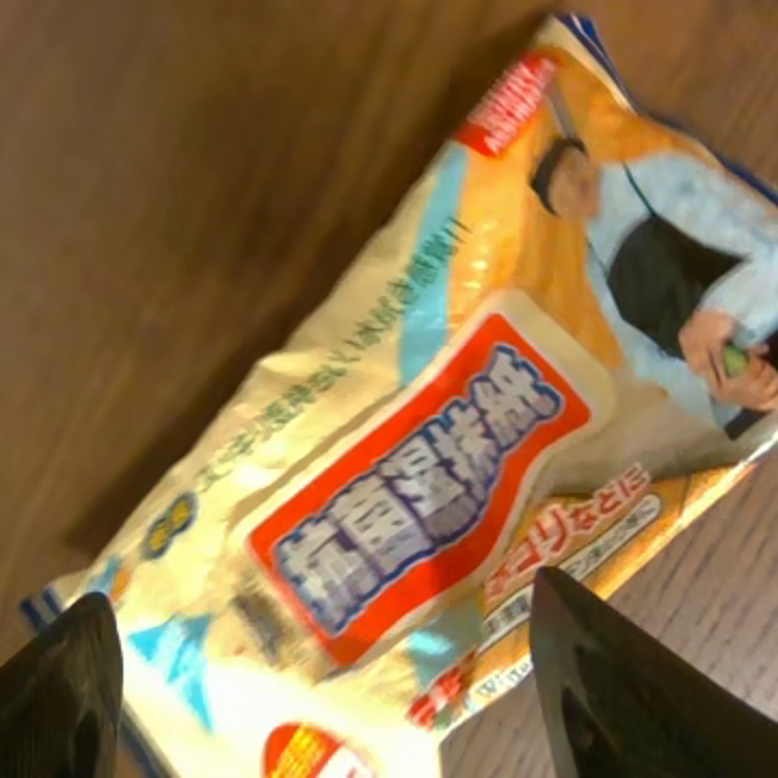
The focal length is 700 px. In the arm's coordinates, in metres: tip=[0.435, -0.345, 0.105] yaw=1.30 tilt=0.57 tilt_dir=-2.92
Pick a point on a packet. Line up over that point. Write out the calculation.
Packet: at (597, 320)
Spot straight below the gripper: (386, 563)
Offset right in the picture ~ 0.044 m
Offset up in the picture ~ 0.052 m
Picture right, in the arm's axes = (cos(yaw), sin(yaw)) = (cos(1.30), sin(1.30)) = (0.267, 0.964)
Picture up, in the arm's axes = (-sin(yaw), cos(yaw)) = (-0.964, 0.267)
Move = offset right * picture right + offset up * picture up = 0.044 * (0.267, 0.964) + 0.052 * (-0.964, 0.267) = (-0.038, 0.056) m
Goal = tip + move = (0.435, -0.345) + (-0.038, 0.056) = (0.397, -0.289) m
Distance to move = sqrt((-0.038)**2 + 0.056**2) = 0.068 m
Lined up to begin with (within 0.02 m)? 0.068 >= 0.02, so no
